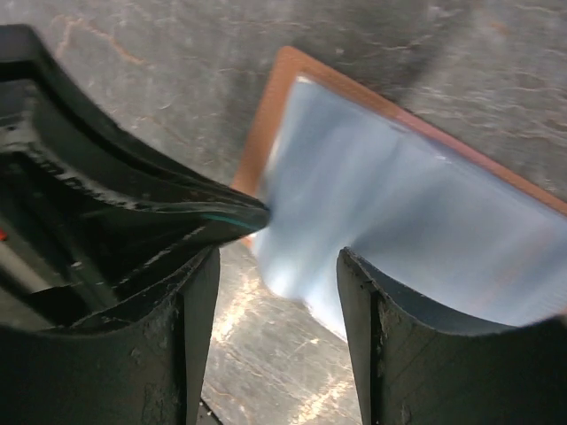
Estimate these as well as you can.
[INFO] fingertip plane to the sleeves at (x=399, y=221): 13 mm
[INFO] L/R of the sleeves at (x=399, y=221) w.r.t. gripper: Right
